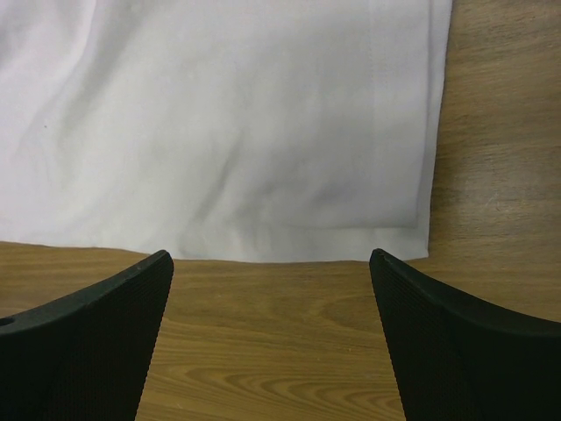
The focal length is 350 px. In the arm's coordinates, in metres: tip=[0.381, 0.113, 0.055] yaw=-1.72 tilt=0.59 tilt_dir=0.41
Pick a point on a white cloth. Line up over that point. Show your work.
White cloth: pixel (250, 131)
Spot straight below the gripper: (296, 223)
Offset right in the picture ≈ -0.023 m
Offset up in the picture ≈ 0.047 m
Picture right, in the arm's axes = (cos(yaw), sin(yaw)) = (cos(-1.72), sin(-1.72)) = (-0.149, -0.989)
Picture up, in the arm's axes = (-sin(yaw), cos(yaw)) = (0.989, -0.149)
Move = offset right · picture right + offset up · picture up = -0.023 · (-0.149, -0.989) + 0.047 · (0.989, -0.149) = (0.050, 0.016) m
New position = tip + move = (0.381, 0.113) + (0.050, 0.016) = (0.431, 0.129) m
Distance to move = √(0.050² + 0.016²) = 0.052 m
Lined up before the move (within 0.02 m)? 0.052 ≥ 0.02, so no
